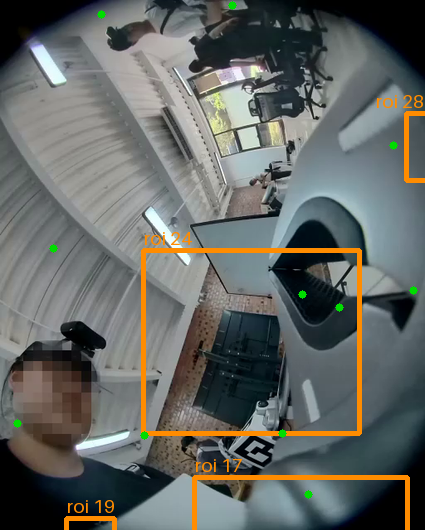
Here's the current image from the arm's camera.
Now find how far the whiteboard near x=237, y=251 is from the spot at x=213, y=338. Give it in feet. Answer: 4.8
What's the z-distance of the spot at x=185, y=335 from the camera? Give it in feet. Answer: 6.3
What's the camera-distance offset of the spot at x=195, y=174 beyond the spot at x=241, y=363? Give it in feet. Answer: 6.5
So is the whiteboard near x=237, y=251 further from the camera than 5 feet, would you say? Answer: No
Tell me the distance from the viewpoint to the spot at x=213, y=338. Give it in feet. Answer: 5.8
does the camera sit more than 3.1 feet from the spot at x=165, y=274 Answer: Yes
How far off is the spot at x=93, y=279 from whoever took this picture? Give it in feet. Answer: 3.5
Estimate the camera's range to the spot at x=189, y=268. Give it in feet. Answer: 8.9
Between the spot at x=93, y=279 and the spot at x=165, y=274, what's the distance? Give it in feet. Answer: 3.7
